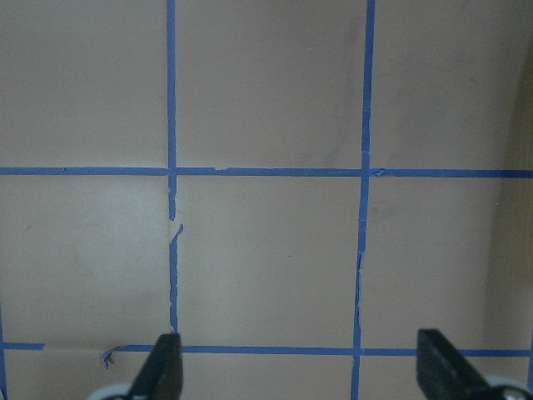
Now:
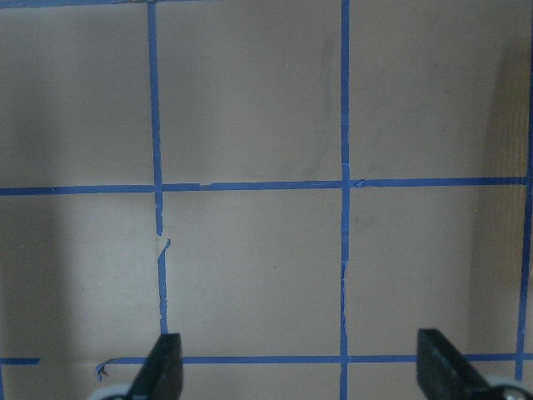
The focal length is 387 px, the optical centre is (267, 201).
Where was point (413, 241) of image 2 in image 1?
[432, 233]
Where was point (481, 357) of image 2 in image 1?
[496, 352]
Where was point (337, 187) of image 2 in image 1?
[356, 176]
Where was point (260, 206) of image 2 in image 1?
[276, 193]
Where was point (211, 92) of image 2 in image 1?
[229, 74]
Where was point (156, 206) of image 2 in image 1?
[170, 190]
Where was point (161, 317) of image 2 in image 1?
[171, 304]
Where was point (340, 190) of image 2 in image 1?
[359, 179]
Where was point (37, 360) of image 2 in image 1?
[42, 345]
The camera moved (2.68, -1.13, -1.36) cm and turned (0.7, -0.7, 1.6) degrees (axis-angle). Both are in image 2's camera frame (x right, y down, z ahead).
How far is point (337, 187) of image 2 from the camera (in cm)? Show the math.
Match in image 1: (356, 176)
Lens distortion: small
With the camera's turn undone = (356, 176) rotated by (-0.7, 0.7, -1.6) degrees = (360, 178)
Disparity in x = 360 - 337 = 23 px
Pixels from centre = 360 - 267 = 93 px
Depth = (focal length · move right - pixels from centre · move ahead) / disparity = (387 · 2.68 - 93 · (-1.36)) / 23 = (1037.16 - (-126.48)) / 23 = 1163.64 / 23 = 50.6 cm
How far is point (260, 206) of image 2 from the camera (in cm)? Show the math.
Match in image 1: (276, 193)
Lens distortion: small
With the camera's turn undone = (276, 193) rotated by (-0.7, 0.7, -1.6) degrees = (281, 197)
Disparity in x = 281 - 260 = 21 px
Pixels from centre = 281 - 267 = 14 px
Depth = (focal length · move right - pixels from centre · move ahead) / disparity = (387 · 2.68 - 14 · (-1.36)) / 21 = (1037.16 - (-19.04)) / 21 = 1056.2 / 21 = 50.3 cm
